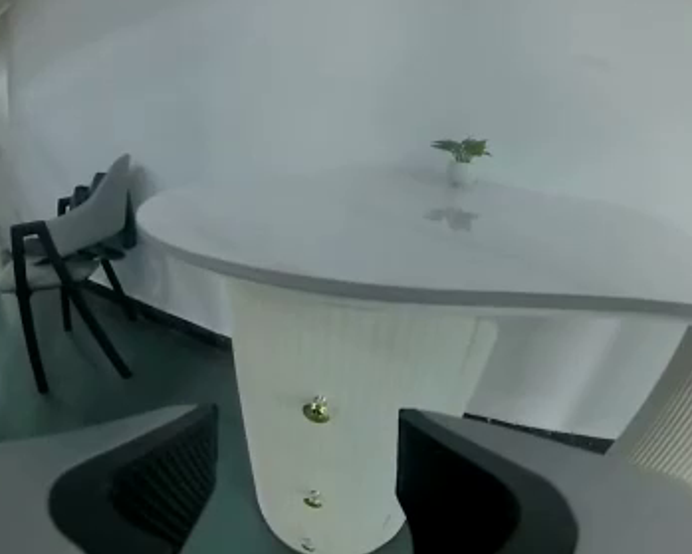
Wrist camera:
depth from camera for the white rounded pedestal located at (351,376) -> 27.1 centimetres
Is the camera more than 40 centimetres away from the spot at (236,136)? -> yep
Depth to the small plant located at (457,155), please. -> 54.9 centimetres
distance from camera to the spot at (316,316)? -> 25.2 centimetres
